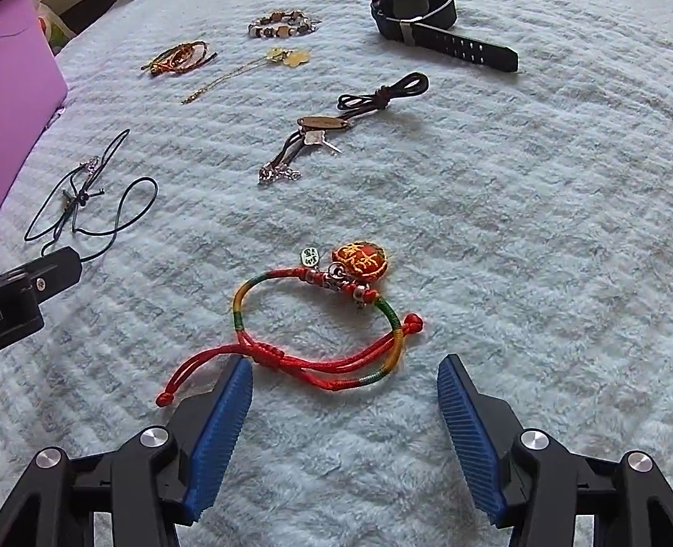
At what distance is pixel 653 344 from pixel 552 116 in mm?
138

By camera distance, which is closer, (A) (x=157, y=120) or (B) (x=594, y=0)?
(A) (x=157, y=120)

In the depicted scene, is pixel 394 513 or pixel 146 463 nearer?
pixel 146 463

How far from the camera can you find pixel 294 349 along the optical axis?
5.36 inches

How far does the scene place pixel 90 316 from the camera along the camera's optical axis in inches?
6.38

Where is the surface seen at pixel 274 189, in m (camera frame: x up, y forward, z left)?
(0.040, 0.179, 0.030)

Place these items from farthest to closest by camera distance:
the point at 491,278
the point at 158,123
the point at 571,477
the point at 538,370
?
the point at 158,123 → the point at 491,278 → the point at 538,370 → the point at 571,477

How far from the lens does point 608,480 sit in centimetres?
6.2

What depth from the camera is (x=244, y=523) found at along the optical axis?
106mm

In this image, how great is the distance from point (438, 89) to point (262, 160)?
0.112 metres

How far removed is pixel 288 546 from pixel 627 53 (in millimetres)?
402

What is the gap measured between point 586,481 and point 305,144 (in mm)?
187

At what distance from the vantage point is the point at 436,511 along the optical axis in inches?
3.90

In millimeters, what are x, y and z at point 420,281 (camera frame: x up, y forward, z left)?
(-3, 142, -32)

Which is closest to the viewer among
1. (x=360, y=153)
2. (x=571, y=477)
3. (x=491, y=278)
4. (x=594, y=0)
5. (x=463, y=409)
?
(x=571, y=477)

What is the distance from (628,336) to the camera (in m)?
0.113

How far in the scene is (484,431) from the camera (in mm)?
80

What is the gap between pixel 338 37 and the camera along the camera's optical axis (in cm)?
26.7

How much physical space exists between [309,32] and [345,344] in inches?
11.26

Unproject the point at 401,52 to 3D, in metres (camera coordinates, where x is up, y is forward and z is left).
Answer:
(0.159, 0.239, -0.046)

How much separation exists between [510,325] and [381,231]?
6.5cm

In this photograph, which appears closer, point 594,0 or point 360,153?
point 360,153

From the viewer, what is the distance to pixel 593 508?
0.195 feet
